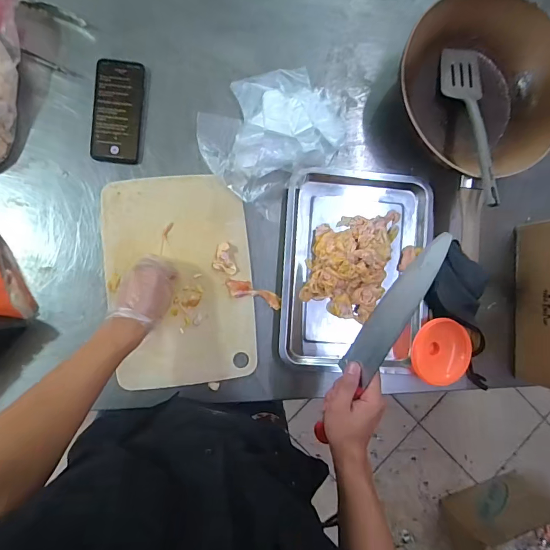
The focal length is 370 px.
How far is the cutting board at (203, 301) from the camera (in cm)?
61.8
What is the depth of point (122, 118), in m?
0.617
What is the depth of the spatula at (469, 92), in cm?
63.7
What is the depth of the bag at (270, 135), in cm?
61.8
